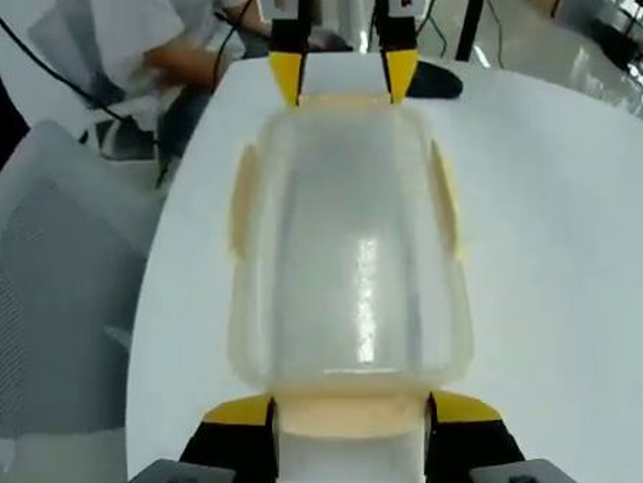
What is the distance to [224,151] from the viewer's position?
1.067 ft

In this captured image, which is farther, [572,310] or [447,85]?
[447,85]

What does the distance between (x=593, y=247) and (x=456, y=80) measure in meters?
0.269

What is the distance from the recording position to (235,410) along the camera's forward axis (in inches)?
3.56

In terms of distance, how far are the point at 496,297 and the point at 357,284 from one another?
13.8cm

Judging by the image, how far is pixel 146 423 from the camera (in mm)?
198

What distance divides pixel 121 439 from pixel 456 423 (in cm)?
31.7

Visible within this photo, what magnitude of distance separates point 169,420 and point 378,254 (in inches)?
8.57

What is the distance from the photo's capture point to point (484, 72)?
0.382 m

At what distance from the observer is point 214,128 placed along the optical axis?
34.7 centimetres

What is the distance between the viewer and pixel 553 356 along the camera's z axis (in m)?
0.193

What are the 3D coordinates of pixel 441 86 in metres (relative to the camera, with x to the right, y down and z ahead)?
(0.150, -0.202, 0.333)

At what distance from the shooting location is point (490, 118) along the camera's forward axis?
32.7 cm

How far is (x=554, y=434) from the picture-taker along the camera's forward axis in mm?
160

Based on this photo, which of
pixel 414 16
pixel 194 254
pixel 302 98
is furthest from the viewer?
pixel 194 254

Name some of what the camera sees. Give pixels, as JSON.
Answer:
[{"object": "chair", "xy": [30, 300]}, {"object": "yellow side latches", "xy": [242, 192]}]

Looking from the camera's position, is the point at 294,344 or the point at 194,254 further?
the point at 194,254

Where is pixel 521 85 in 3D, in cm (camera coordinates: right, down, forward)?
(32.0, -26.3, 36.9)
